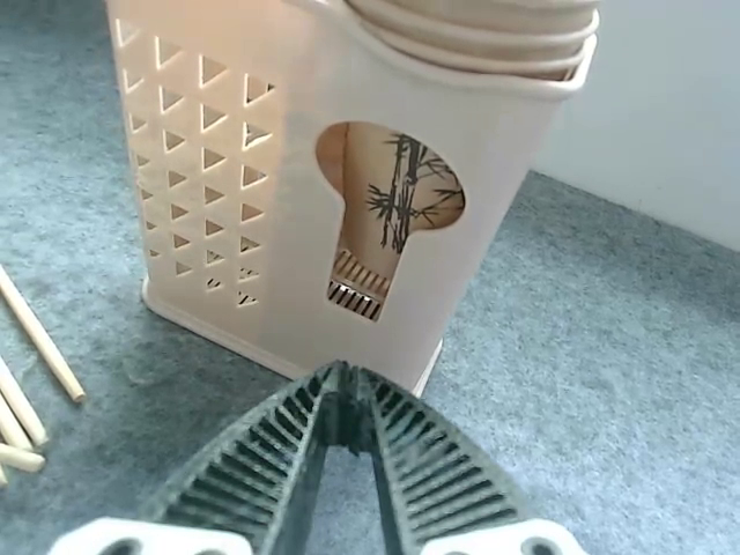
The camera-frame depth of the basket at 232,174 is 17.8 cm.
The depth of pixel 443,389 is 25.2 cm.
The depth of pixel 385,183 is 16.2 cm.
